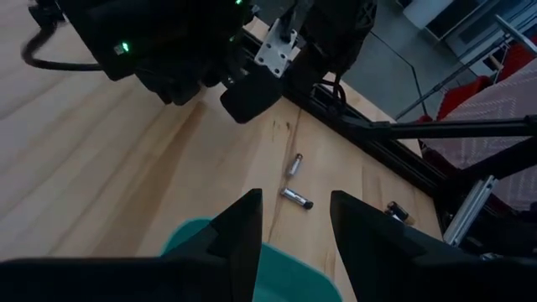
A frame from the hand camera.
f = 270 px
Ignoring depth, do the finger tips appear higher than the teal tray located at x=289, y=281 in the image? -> Yes
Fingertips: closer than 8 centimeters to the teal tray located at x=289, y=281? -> No
